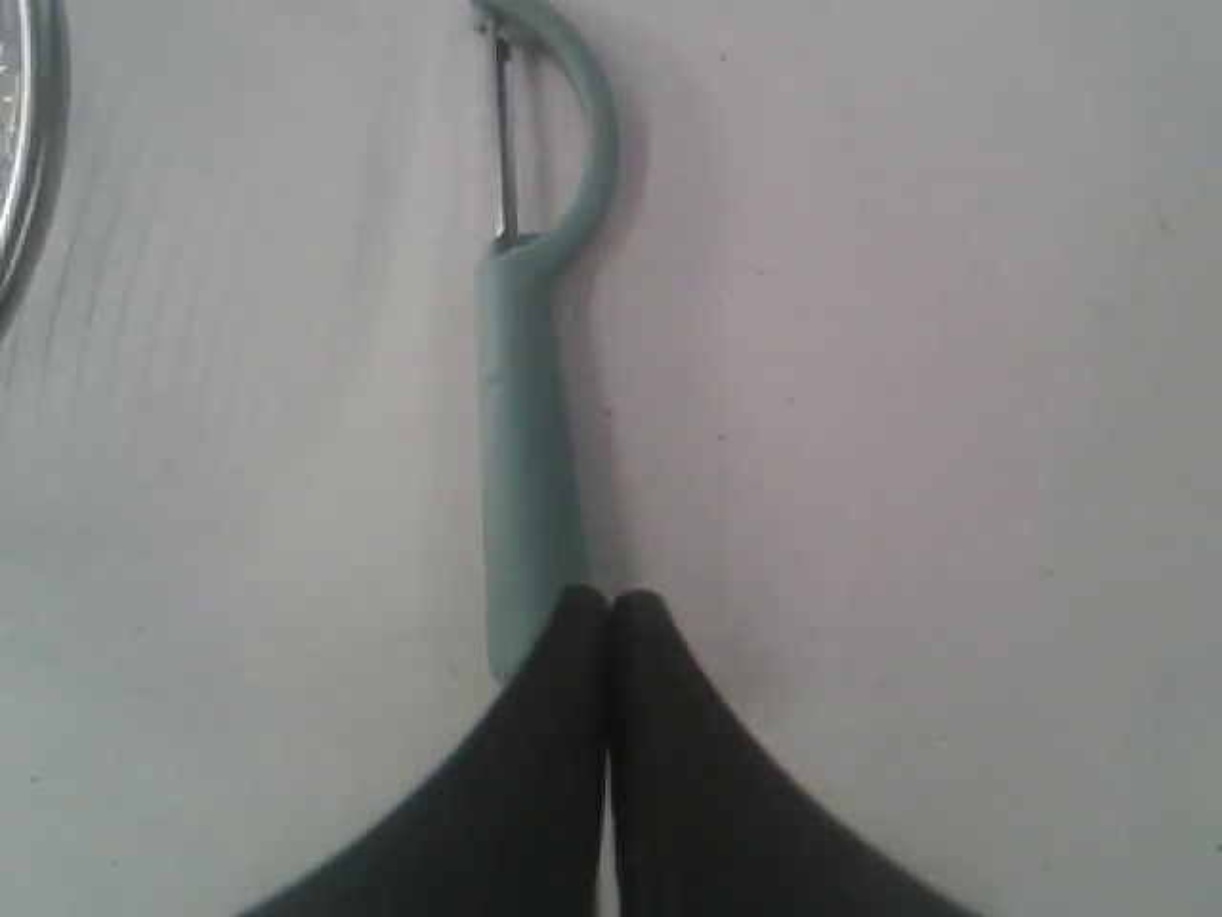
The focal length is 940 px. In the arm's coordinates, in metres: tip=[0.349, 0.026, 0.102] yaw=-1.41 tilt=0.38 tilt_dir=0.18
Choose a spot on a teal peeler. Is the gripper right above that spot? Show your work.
Teal peeler: pixel (537, 554)
Where the gripper would land: (601, 566)
Error right in the picture ≈ -0.014 m
Error up in the picture ≈ 0.004 m
Picture right, in the arm's axes = (cos(yaw), sin(yaw)) = (cos(-1.41), sin(-1.41)) = (0.160, -0.987)
Picture up, in the arm's axes = (-sin(yaw), cos(yaw)) = (0.987, 0.160)
Move = error right × picture right + error up × picture up = -0.014 × (0.160, -0.987) + 0.004 × (0.987, 0.160) = (0.002, 0.014) m
Target = tip + move = (0.349, 0.026) + (0.002, 0.014) = (0.351, 0.040) m
Distance to move = √(0.002² + 0.014²) = 0.014 m
Lined up (within 0.02 m)? 0.014 < 0.02, so yes
